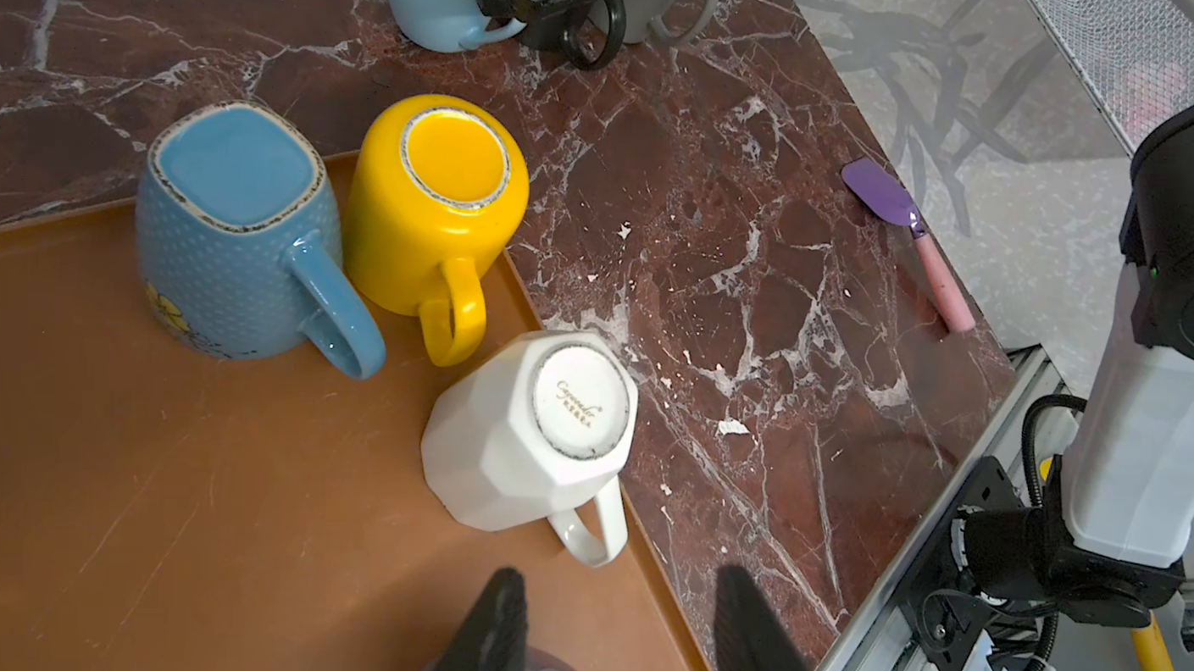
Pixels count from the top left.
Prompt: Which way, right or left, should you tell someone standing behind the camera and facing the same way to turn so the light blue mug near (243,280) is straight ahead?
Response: left

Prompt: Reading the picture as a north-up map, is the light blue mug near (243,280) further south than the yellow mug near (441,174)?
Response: yes

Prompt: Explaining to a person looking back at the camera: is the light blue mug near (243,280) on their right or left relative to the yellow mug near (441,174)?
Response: right

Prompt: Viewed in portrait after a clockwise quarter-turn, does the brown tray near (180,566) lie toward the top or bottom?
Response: top

